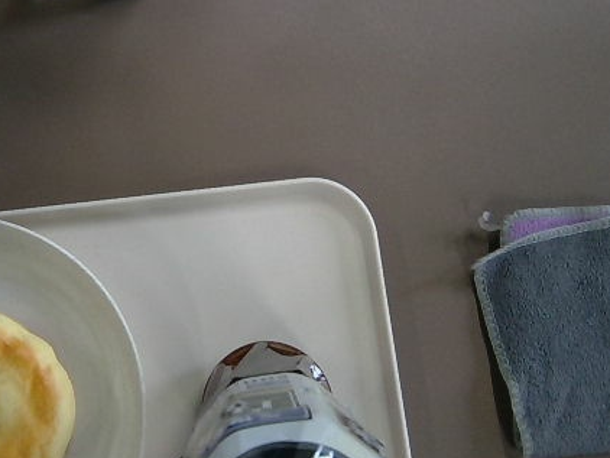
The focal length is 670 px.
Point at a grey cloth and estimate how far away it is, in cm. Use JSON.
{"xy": [602, 320], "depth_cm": 35.0}
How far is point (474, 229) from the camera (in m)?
0.37
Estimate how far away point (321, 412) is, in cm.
20.6
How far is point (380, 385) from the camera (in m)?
0.35
